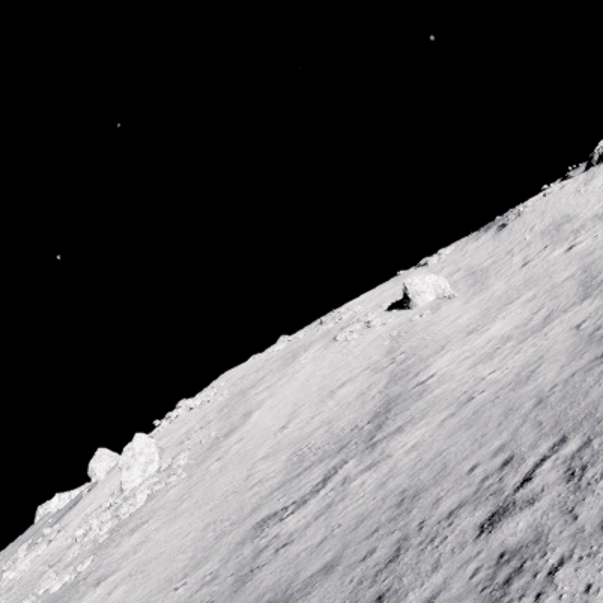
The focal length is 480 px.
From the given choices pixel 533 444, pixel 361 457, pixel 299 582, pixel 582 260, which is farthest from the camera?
pixel 582 260

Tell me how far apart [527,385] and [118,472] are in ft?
117

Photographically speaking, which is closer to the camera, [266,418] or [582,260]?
[582,260]

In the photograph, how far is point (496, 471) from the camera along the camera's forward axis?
38.0 feet

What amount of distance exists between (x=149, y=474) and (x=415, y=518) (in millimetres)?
26799

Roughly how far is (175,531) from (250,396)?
14691mm

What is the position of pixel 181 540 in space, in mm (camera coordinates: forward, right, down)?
(21883, -5304, 10463)

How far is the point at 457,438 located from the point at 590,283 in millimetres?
10654

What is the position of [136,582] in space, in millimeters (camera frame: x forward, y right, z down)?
(20709, -6866, 11596)

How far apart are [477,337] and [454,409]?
7129 mm

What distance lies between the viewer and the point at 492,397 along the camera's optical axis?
1590 cm

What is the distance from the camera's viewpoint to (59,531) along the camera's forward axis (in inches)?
1434

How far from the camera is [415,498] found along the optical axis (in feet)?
42.7

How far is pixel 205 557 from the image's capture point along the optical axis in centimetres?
1890

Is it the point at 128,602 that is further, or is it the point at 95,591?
the point at 95,591

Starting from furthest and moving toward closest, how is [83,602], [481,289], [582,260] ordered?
[481,289], [582,260], [83,602]

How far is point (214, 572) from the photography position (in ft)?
56.4

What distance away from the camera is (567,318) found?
18.3 metres

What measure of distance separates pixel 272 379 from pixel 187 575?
20245mm

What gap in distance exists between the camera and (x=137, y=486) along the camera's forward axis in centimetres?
3258

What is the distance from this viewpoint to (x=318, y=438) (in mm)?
23485

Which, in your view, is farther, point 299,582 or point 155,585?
point 155,585

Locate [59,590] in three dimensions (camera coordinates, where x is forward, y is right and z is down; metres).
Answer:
(25.79, -12.52, 14.84)
